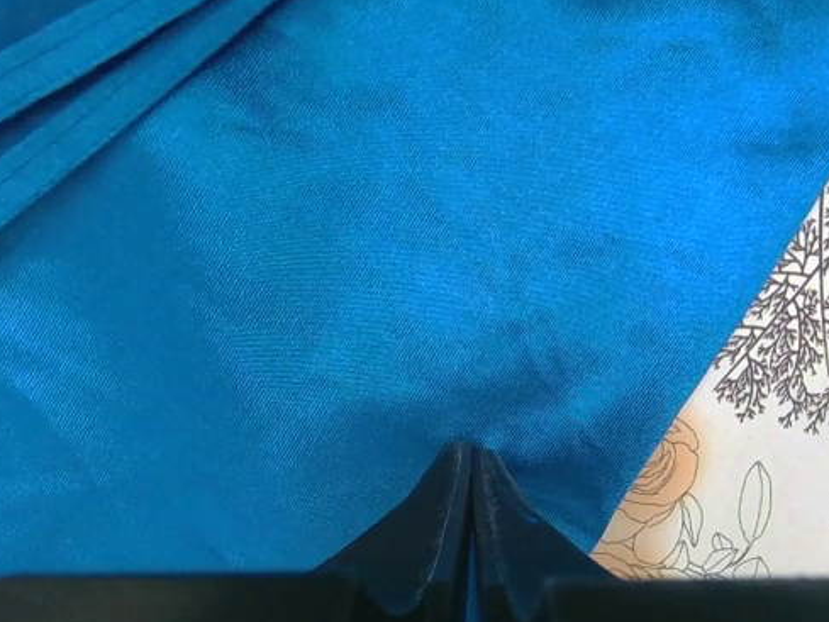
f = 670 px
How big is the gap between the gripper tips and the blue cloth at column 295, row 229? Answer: 2.4 inches
